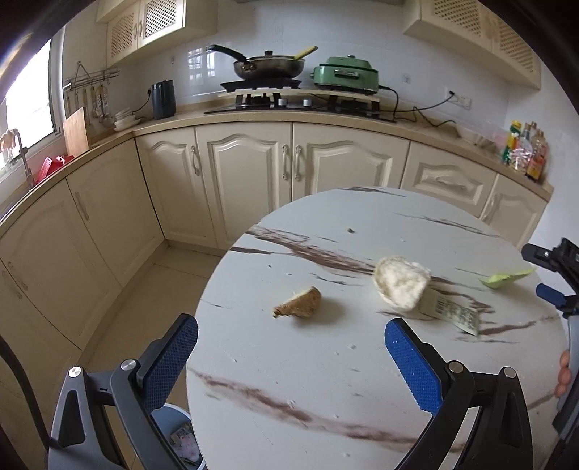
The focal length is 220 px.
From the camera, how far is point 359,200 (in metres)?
0.43

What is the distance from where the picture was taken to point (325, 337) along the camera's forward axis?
22.5 cm

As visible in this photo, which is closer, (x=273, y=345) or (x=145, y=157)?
(x=273, y=345)

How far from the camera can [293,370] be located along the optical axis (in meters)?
0.20

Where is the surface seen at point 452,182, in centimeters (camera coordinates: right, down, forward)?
(61.4, -26.0, 69.0)

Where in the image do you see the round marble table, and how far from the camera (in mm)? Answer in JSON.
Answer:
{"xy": [326, 398], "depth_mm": 177}

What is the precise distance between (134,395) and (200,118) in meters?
0.95

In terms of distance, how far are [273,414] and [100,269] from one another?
1081 mm

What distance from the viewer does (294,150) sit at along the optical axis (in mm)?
778

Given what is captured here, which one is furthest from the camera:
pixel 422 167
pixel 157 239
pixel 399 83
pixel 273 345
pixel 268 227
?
pixel 157 239

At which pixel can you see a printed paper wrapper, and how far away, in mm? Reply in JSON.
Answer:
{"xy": [454, 313], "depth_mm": 236}

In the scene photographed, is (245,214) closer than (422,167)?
No

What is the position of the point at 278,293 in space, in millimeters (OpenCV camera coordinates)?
(-14, 50, 269)

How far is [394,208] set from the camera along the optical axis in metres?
0.42

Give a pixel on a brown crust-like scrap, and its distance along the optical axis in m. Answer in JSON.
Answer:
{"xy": [299, 308], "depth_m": 0.240}

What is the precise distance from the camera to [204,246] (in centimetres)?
123.7

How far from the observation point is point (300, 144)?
2.491 feet

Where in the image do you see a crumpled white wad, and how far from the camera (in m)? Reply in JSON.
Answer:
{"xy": [400, 286], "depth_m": 0.256}

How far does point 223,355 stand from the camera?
0.21 m

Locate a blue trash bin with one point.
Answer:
(181, 441)

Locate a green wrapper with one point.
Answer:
[507,280]

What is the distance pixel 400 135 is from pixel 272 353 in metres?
0.77

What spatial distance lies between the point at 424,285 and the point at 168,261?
129.6 centimetres
